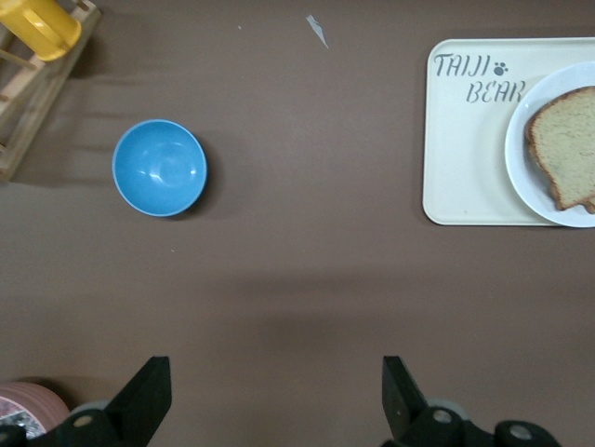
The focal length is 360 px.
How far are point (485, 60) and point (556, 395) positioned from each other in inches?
20.21

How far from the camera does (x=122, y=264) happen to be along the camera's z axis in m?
0.572

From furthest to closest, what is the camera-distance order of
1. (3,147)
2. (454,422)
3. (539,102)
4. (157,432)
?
(157,432) > (3,147) > (539,102) > (454,422)

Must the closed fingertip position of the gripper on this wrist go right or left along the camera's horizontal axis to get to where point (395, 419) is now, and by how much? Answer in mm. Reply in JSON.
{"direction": "right", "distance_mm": 44}

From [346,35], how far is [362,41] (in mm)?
25

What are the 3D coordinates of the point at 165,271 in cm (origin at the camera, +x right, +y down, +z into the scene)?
(-21.3, 6.9, 56.9)

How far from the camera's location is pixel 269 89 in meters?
0.537

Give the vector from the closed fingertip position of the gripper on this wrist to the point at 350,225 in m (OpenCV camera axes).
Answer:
(0.086, -0.065, 0.383)

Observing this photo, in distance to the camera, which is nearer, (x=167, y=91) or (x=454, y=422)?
(x=454, y=422)

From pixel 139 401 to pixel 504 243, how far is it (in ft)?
1.808

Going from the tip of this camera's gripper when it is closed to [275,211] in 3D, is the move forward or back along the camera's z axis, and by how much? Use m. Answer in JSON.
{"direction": "forward", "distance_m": 0.388}

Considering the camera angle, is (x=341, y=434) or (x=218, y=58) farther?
(x=341, y=434)

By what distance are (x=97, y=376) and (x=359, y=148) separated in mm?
562

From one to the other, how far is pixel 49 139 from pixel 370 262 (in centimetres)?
53.7

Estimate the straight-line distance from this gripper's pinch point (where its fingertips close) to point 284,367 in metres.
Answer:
0.438

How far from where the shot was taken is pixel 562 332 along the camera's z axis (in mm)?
537

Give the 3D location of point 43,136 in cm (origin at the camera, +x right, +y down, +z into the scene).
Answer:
(-40.6, -14.4, 56.3)

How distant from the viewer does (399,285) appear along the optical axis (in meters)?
0.551

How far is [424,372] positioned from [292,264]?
266 mm

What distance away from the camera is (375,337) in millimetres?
559

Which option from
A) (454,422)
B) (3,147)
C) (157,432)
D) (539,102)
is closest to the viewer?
(454,422)

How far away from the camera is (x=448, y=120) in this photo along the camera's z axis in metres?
0.527

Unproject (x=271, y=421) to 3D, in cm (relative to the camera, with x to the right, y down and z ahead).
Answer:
(-4.6, 31.4, 58.1)

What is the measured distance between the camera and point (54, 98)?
21.94 inches

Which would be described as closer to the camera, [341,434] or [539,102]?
[539,102]

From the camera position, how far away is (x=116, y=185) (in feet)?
1.721

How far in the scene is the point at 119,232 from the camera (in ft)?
1.864
